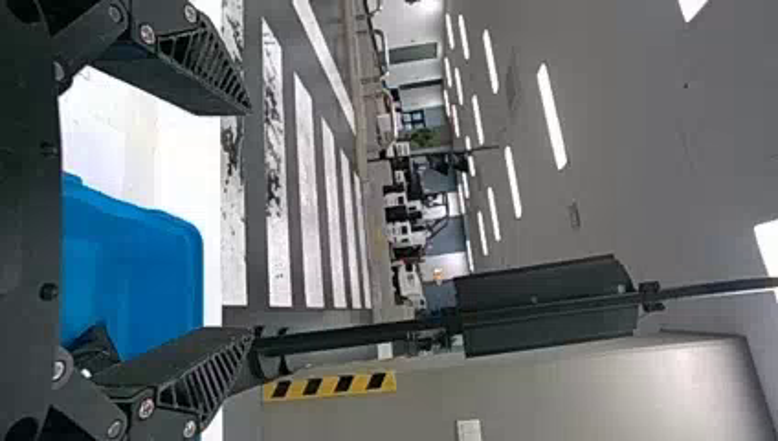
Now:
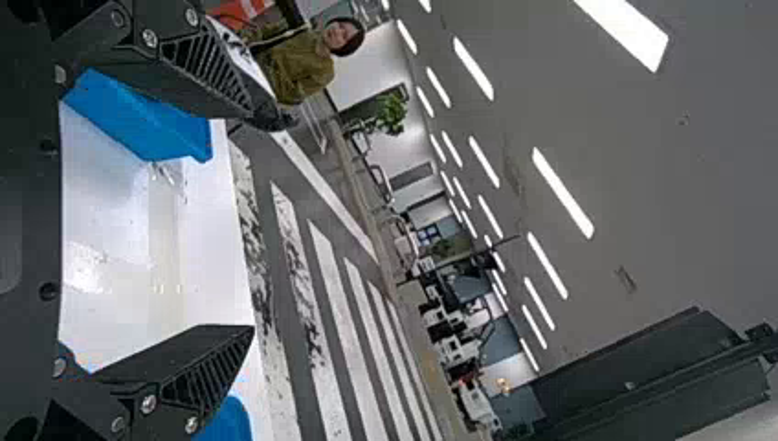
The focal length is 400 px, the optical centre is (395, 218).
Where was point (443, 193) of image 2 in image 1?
[440, 81]
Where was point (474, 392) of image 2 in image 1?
[410, 273]
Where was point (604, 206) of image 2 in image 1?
[584, 144]
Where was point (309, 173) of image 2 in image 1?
[306, 20]
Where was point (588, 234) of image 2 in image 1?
[559, 165]
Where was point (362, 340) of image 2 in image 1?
[320, 201]
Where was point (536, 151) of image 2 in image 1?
[543, 68]
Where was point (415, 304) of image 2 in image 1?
[380, 183]
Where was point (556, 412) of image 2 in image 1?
[467, 305]
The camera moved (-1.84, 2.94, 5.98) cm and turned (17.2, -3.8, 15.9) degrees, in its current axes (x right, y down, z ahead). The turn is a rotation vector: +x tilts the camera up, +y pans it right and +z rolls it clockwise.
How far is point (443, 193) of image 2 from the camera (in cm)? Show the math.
Same point in image 1: (440, 81)
Lens distortion: small
With the camera's turn undone = (440, 81) rotated by (-17.2, 3.8, -15.9) degrees = (442, 194)
Disparity in x = 442 − 443 = -1 px, too small to triangulate
Depth ≈ 887.5 cm
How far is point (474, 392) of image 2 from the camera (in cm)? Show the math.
Same point in image 1: (410, 273)
Lens distortion: small
With the camera's turn undone = (410, 273) rotated by (-17.2, 3.8, -15.9) degrees = (473, 393)
Disparity in x = 473 − 474 = -1 px, too small to triangulate
Depth ≈ 889.9 cm
